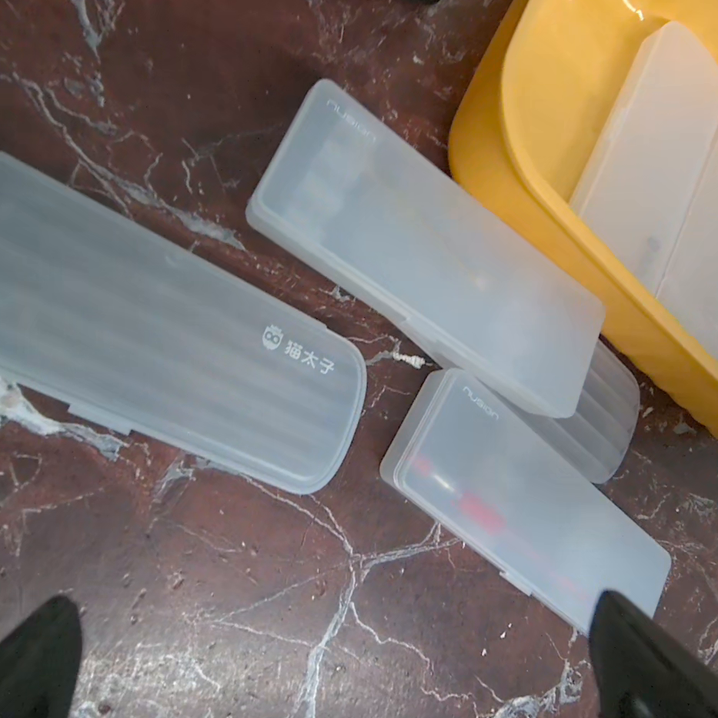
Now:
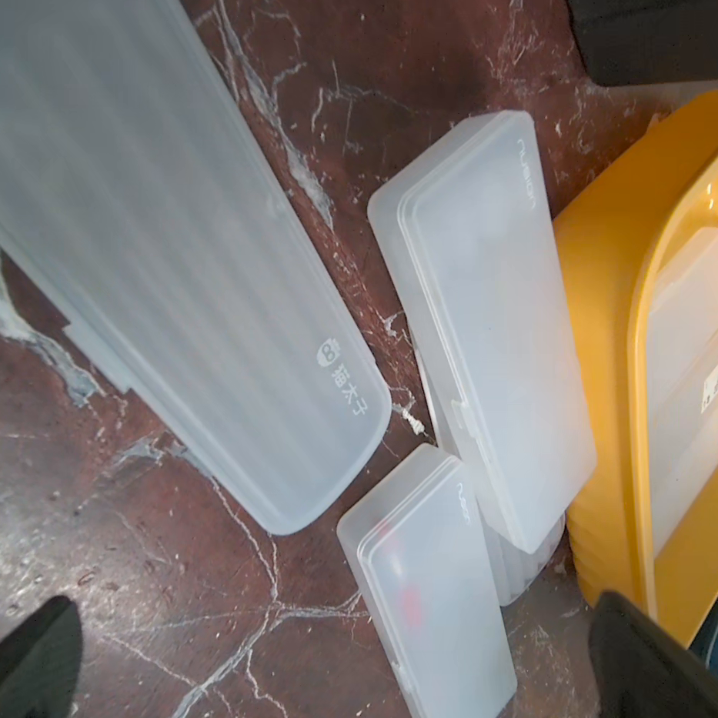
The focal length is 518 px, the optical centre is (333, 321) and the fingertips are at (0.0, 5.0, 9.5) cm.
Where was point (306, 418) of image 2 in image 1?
[289, 395]
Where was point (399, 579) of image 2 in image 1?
[451, 492]
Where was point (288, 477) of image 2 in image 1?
[298, 447]
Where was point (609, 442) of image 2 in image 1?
[605, 285]
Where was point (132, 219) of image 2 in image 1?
[88, 321]
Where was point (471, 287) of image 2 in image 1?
[357, 230]
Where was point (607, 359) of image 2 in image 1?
[543, 216]
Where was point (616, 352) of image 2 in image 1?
[539, 206]
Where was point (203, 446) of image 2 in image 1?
[214, 451]
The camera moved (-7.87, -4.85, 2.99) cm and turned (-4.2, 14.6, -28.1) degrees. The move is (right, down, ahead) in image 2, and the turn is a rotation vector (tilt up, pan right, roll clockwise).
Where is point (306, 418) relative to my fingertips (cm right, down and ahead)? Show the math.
Same point in image 1: (289, 395)
Lens distortion: small
With the camera's turn undone = (289, 395) rotated by (4.2, -14.6, 28.1) degrees = (133, 297)
Disparity in x = 133 - 306 = -173 px
Pixels from centre = 133 - 333 = -200 px
Depth = (focal length * move right - pixels from centre * move ahead) / disparity = (518 * (-7.87) - (-200) * 2.99) / (-173) = (-4076.66 - (-598)) / (-173) = -3478.66 / (-173) = 20.1 cm
Right of the camera ≈ -1.0 cm
Down from the camera ≈ 3.5 cm
Offset = (right, down, depth) - fingertips = (-1.0, 3.5, 20.1) - (0.0, 5.0, 9.5) = (-1.0, -1.5, 10.6) cm
Would closing now pinch that exact spot? no
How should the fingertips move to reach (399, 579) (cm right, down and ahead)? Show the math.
Same point in image 1: (451, 492)
Lens distortion: small
With the camera's turn undone = (451, 492) rotated by (4.2, -14.6, 28.1) degrees = (239, 454)
Disparity in x = 239 - 399 = -160 px
Pixels from centre = 239 - 333 = -94 px
Depth = (focal length * move right - pixels from centre * move ahead) / disparity = (518 * (-7.87) - (-94) * 2.99) / (-160) = (-4076.66 - (-281.06)) / (-160) = -3795.6 / (-160) = 23.7 cm
Right of the camera ≈ 3.1 cm
Down from the camera ≈ 11.1 cm
Offset = (right, down, depth) - fingertips = (3.1, 11.1, 23.7) - (0.0, 5.0, 9.5) = (3.1, 6.1, 14.2) cm
Would closing now pinch that exact spot? no
